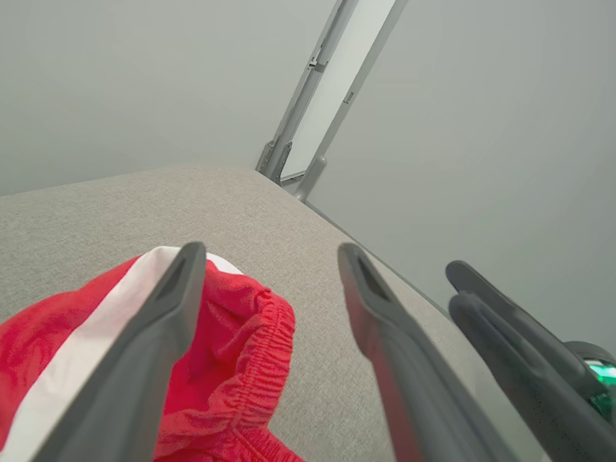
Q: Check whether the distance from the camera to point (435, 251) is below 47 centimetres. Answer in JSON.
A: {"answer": false}
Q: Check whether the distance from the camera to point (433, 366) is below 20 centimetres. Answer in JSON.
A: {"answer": true}
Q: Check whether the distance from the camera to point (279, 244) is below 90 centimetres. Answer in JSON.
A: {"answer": true}
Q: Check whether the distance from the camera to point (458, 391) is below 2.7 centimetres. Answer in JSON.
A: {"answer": false}
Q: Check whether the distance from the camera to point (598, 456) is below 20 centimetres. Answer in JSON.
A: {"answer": true}
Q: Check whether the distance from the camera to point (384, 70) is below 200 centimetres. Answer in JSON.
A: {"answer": true}
